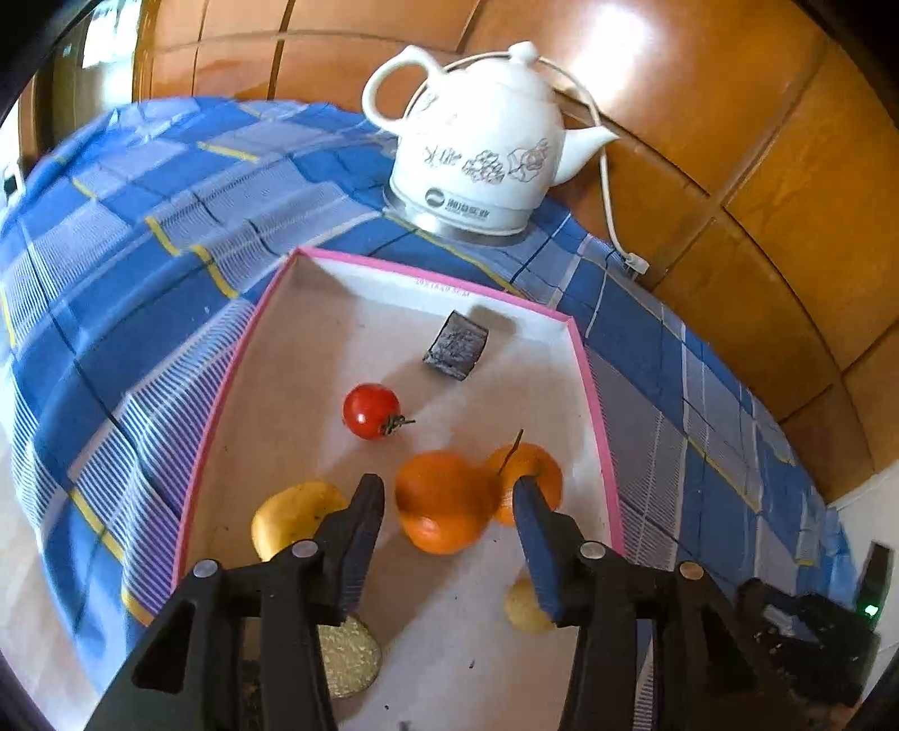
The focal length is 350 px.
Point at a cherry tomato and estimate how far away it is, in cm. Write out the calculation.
Position in the image: (372, 415)
Opposite edges: (344, 423), (397, 398)
Span in pixels = sqrt((397 - 344)^2 + (423 - 398)^2) = 59 px
True span: about 2.7 cm
Distance = focal length * true span / span in pixels = 350 * 2.7 / 59 = 16.0 cm
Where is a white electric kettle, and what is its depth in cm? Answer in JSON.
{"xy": [482, 148], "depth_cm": 22.0}
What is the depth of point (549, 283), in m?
0.299
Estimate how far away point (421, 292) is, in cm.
20.9
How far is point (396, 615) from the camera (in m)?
0.123
